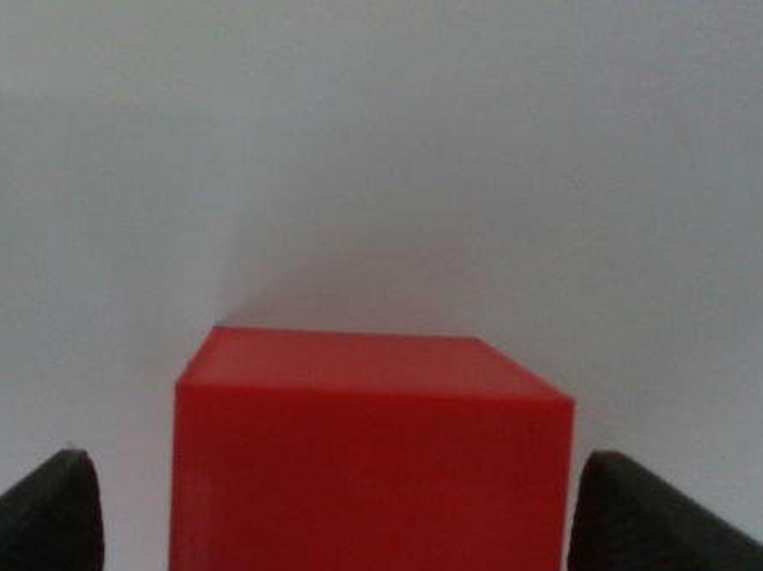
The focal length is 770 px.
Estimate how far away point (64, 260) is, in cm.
14.3
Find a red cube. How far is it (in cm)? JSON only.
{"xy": [366, 470], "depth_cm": 9.2}
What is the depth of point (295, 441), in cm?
9.2
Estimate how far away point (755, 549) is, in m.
0.09
